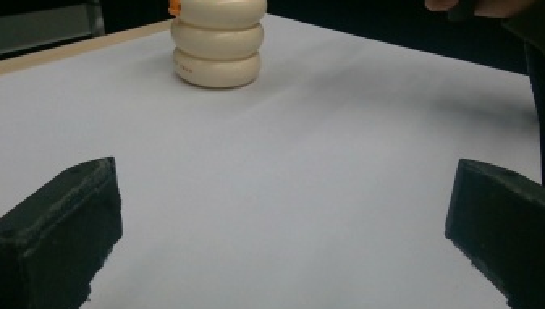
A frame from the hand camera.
What's the camera depth reading for the spot at pixel x=346, y=303 in millimetres?
194
Is the distance from the camera to the spot at pixel x=175, y=26 smaller than the distance from the camera to the spot at pixel x=52, y=172? (Y/N)
N.
Which has the larger distance to the camera, the spot at pixel x=149, y=269 or the spot at pixel x=426, y=253?
spot at pixel x=426, y=253
Please report the distance between the lens and the spot at pixel x=199, y=62. Use millimetres.
363
What's the range from the camera to the spot at pixel x=251, y=186 in millimetres?
262
